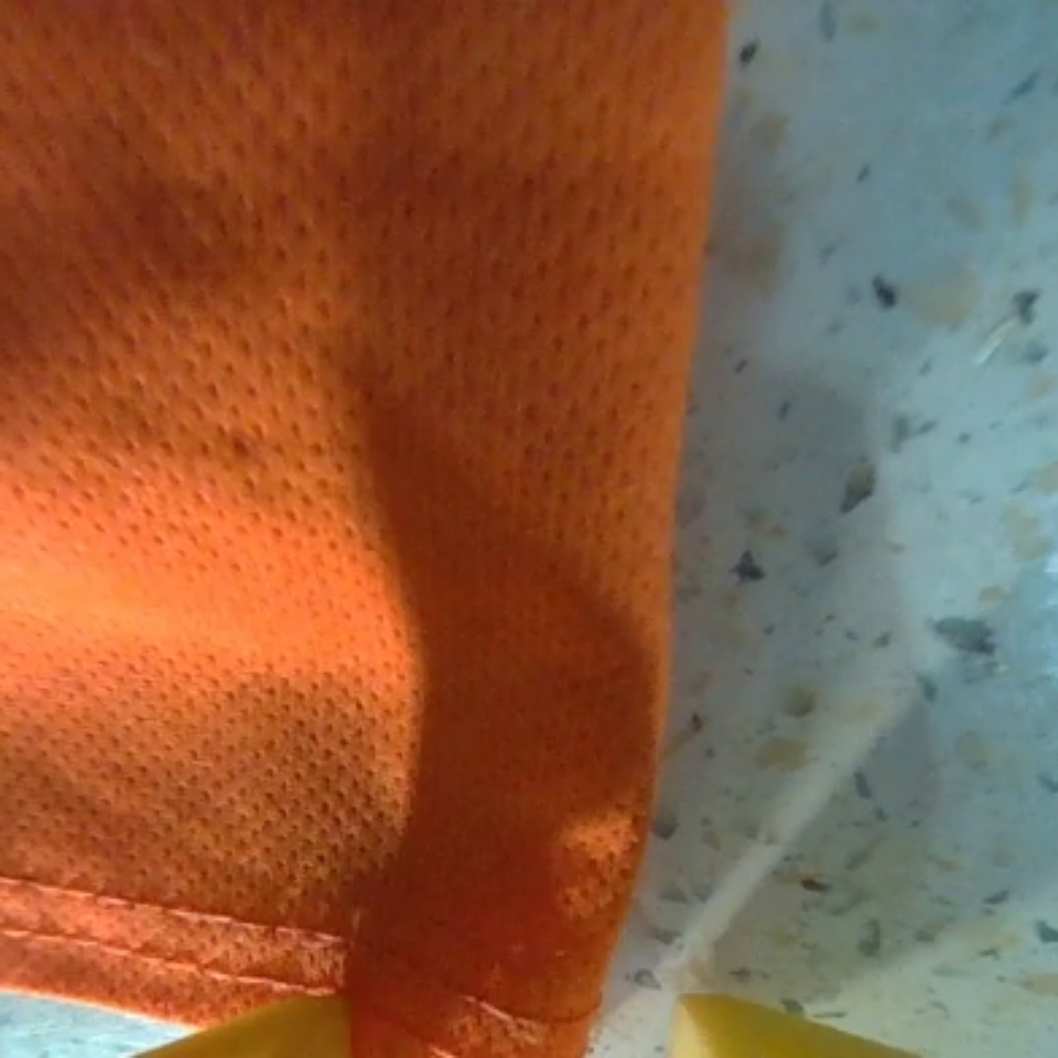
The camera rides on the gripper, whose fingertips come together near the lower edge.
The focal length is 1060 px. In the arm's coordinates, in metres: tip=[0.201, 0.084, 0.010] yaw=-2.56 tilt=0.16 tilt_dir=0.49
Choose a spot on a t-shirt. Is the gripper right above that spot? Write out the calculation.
T-shirt: pixel (144, 487)
Where the gripper would land: (511, 1051)
Error right in the picture ≈ -0.024 m
Error up in the picture ≈ 0.051 m
Picture right, in the arm's axes = (cos(yaw), sin(yaw)) = (cos(-2.56), sin(-2.56)) = (-0.836, -0.549)
Picture up, in the arm's axes = (-sin(yaw), cos(yaw)) = (0.549, -0.836)
Move = error right × picture right + error up × picture up = -0.024 × (-0.836, -0.549) + 0.051 × (0.549, -0.836) = (0.048, -0.029) m
Goal = tip + move = (0.201, 0.084) + (0.048, -0.029) = (0.249, 0.055) m
Distance to move = √(0.048² + (-0.029)²) = 0.056 m
Lined up (within 0.02 m)? 0.056 ≥ 0.02, so no
